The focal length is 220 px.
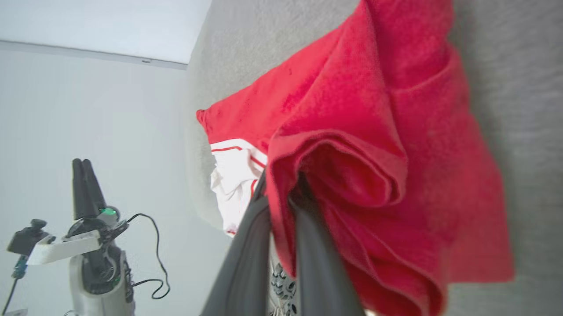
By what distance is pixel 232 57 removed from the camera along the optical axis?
306 mm

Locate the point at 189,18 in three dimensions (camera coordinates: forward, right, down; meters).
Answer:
(0.736, -0.315, -0.479)

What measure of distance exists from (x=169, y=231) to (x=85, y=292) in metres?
0.60

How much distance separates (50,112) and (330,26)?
967 mm

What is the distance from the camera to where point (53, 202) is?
654mm

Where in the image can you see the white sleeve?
(232,176)

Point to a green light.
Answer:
[106, 211]

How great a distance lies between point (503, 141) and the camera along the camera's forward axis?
0.290 ft

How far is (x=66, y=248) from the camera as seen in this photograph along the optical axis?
248 millimetres

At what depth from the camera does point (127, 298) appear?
317mm

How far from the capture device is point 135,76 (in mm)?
937

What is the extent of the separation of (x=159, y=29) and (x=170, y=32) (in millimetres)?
41

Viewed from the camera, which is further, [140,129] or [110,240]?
[140,129]

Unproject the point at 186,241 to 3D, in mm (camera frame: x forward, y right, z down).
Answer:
(865, -381, 351)

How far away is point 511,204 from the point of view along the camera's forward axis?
0.09 metres

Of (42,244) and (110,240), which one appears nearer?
(42,244)

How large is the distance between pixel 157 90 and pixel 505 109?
1075 mm

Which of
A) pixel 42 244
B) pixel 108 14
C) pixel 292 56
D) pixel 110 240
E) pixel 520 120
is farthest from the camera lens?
pixel 108 14

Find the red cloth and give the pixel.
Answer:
[378, 131]

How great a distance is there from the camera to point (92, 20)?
2.292 feet

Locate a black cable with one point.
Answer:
(157,245)
